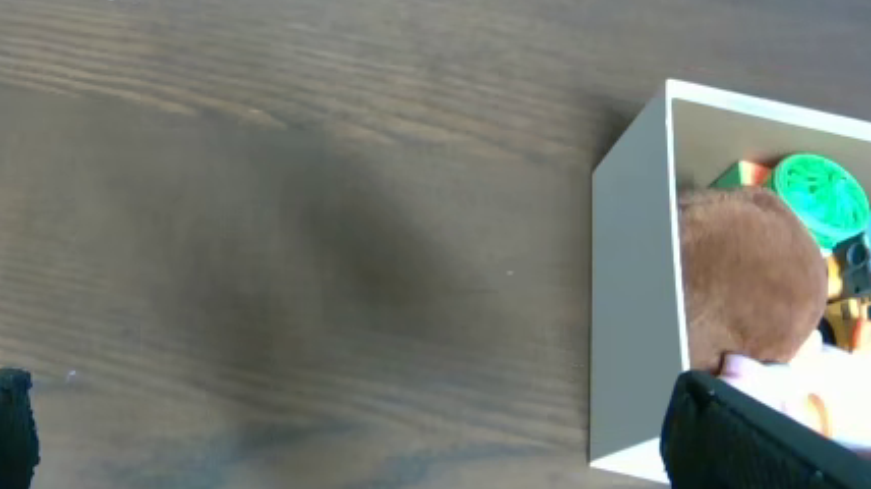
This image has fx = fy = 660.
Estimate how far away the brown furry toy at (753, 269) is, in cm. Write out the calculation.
Real size ≈ 8.2 cm
Endpoints: (748, 189), (760, 360)
Size in the image = √((760 − 748)² + (360 − 189)²) = 171 px
Distance from the camera = focal length × real size / size in the image = 660 × 8.2 / 171 = 31.6 cm
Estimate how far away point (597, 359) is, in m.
0.36
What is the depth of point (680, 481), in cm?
8.7
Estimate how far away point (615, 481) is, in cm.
34.4
